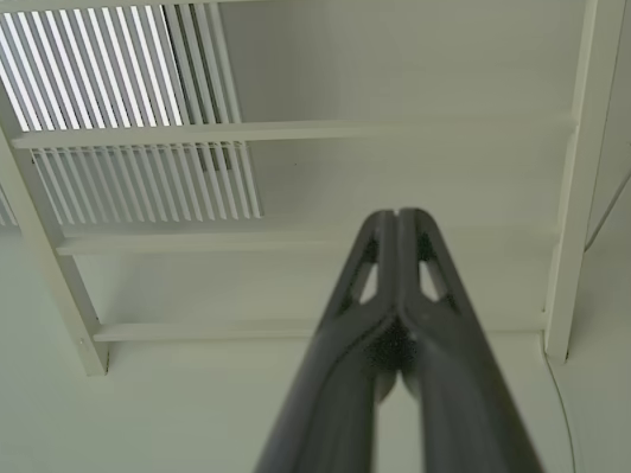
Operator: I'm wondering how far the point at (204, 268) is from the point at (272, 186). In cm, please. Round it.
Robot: 21 cm
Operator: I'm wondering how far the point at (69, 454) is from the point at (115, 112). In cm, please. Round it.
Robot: 64 cm
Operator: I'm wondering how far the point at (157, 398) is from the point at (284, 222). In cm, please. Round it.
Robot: 40 cm
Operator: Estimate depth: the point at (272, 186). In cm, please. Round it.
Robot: 114 cm
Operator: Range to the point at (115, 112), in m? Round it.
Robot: 0.99 m
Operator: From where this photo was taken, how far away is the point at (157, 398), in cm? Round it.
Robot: 115 cm
